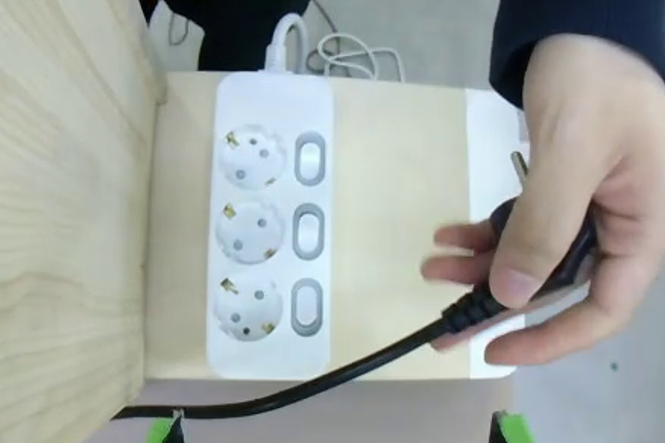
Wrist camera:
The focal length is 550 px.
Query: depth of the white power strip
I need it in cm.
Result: Approx. 30.4 centimeters
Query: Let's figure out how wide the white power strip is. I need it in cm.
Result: Approx. 6.7 centimeters
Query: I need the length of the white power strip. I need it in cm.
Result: Approx. 17.6 centimeters
